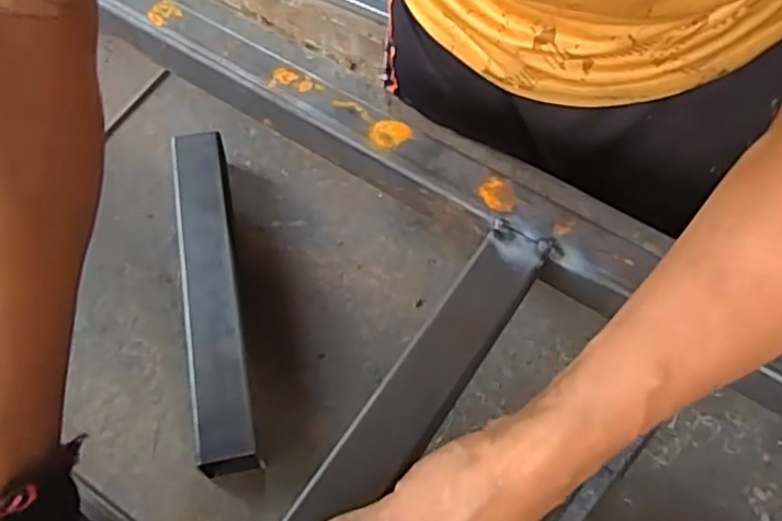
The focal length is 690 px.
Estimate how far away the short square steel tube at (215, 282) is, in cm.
50.9
